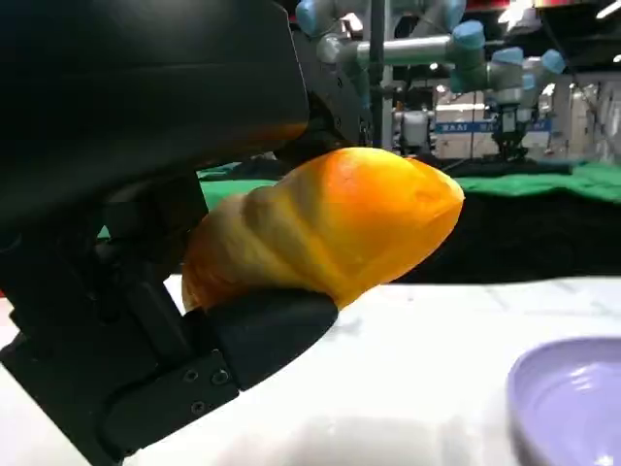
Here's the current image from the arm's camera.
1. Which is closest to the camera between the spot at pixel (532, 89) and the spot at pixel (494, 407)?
The spot at pixel (494, 407).
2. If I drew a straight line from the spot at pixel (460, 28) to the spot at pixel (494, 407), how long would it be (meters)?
0.945 m.
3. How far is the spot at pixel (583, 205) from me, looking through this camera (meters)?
0.621 m.
